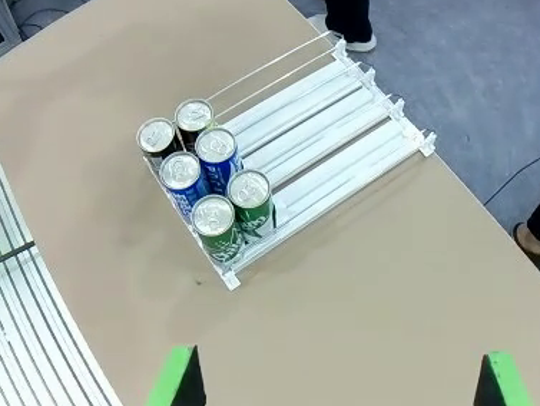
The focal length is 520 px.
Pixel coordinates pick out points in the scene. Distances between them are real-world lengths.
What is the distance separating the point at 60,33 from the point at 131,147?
0.33 meters

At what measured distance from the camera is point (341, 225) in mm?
736

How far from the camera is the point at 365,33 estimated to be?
1.85 m

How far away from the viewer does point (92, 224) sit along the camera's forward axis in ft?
2.52

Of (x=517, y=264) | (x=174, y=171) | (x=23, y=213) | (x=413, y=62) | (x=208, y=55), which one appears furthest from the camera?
(x=413, y=62)

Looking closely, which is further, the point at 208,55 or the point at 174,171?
the point at 208,55

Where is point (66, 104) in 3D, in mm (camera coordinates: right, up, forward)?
(-364, 174, 859)

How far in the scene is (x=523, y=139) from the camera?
69.83 inches

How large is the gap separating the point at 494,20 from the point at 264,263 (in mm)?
1826

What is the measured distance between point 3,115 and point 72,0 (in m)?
1.53

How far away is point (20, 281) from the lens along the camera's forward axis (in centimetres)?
87.4

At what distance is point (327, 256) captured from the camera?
2.363 ft

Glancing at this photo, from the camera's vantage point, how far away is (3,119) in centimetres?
85.8

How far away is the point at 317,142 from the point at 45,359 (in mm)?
595

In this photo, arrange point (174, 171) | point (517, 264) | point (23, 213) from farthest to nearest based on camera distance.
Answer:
point (23, 213) > point (517, 264) > point (174, 171)

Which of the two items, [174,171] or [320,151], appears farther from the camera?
[320,151]

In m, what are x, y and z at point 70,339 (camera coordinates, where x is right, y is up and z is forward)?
(-0.350, -0.231, 0.831)

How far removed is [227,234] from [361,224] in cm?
22.3

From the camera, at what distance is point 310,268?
0.72 m

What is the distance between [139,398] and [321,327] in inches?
10.66

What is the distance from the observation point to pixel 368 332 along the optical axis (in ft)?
2.21

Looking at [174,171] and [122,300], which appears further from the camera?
[122,300]

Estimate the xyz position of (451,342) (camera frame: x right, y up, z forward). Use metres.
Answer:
(0.247, -0.192, 0.660)
